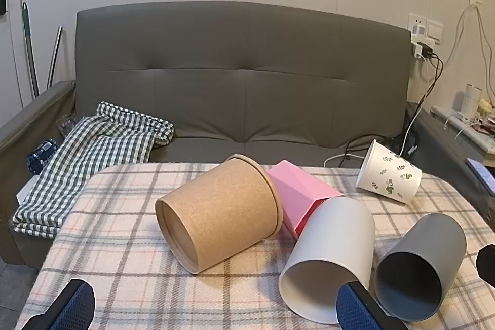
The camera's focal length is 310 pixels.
Q1. Would pushing the brown paper cup at <221, 212> to the right, as seen from the camera, move it toward the leaf-print paper cup at <388, 178>?
A1. yes

Q2. Someone faces the lens and wants the pink faceted cup at <300, 193>. Starting from the leaf-print paper cup at <388, 178>, which way should they reach, their left or right?
A2. right

Q3. Sweeping a sheet leftward across the whole view, which ends up covered first: the brown paper cup at <221, 212> or the pink faceted cup at <300, 193>?
A3. the pink faceted cup

